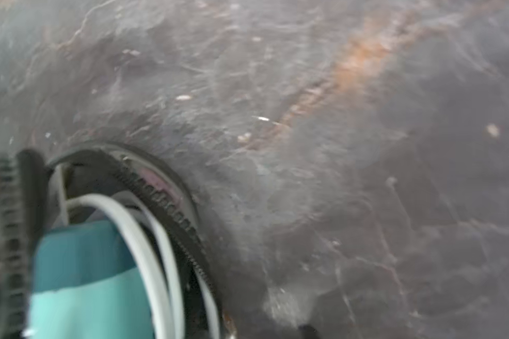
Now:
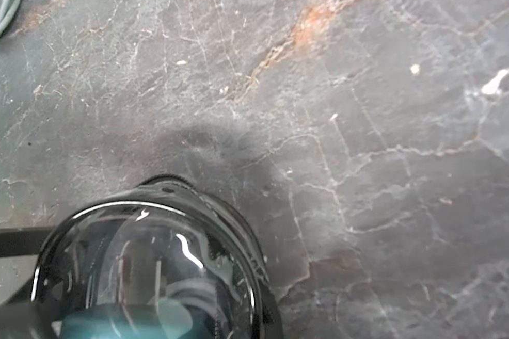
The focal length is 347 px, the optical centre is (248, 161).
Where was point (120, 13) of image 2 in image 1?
[91, 25]
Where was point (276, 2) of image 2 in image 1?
[310, 30]
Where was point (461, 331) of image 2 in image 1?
out of view
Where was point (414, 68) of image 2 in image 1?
[492, 129]
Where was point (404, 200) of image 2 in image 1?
[480, 284]
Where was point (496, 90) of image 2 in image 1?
out of view
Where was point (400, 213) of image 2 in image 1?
[476, 298]
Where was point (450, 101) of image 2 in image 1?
out of view
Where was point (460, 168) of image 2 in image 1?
out of view
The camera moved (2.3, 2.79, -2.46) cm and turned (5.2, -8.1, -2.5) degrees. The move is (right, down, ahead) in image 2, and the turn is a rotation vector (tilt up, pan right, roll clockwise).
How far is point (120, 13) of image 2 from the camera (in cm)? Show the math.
In image 1: (91, 25)
Lens distortion: small, but non-square pixels can throw off triangulation
Depth ≈ 16.1 cm
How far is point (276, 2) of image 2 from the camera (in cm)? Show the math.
In image 1: (310, 30)
Lens distortion: small, but non-square pixels can throw off triangulation
Depth ≈ 12.3 cm
